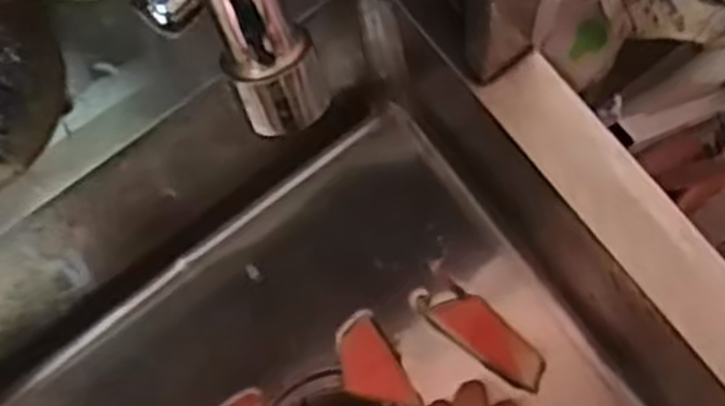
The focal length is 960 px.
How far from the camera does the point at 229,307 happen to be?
0.62 m

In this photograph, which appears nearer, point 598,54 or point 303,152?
point 303,152

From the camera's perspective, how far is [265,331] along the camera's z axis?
0.62m

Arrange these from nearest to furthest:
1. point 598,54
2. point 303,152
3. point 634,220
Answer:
point 634,220, point 303,152, point 598,54

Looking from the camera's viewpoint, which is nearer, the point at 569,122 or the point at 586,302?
the point at 569,122

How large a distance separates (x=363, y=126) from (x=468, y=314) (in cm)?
14.3

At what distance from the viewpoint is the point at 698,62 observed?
47.96 inches

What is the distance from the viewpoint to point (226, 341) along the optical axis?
62.2 centimetres

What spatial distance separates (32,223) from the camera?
0.49 meters

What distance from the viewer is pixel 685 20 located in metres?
0.89

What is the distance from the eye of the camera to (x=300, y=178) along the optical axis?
2.101 ft

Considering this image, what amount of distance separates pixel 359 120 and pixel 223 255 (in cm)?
12.4

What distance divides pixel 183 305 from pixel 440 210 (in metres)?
0.17

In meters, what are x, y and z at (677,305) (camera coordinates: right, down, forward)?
(0.143, 0.047, 0.428)

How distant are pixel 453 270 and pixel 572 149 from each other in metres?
0.19

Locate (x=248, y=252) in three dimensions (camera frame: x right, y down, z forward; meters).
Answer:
(-0.073, 0.031, 0.630)

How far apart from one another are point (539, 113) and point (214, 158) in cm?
20.2

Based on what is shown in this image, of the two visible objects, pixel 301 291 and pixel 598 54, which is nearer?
pixel 301 291

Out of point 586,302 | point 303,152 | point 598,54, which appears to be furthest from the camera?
point 598,54

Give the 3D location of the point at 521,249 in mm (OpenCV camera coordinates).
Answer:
(101, 29, 605)

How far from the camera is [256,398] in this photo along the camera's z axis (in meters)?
0.61

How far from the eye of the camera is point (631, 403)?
58.3 cm
